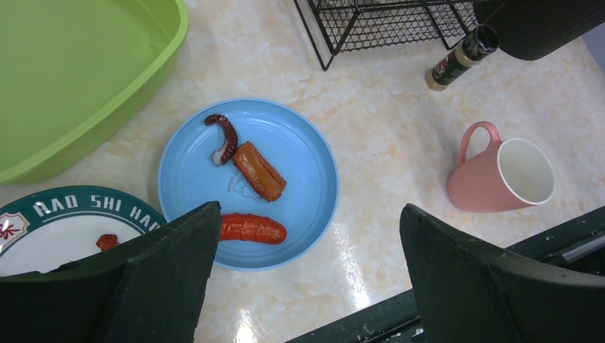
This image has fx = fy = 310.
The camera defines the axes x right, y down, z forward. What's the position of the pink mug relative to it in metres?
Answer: (0.214, 0.004, 0.340)
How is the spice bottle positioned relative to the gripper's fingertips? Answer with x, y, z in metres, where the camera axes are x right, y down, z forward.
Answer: (0.213, -0.178, 0.276)
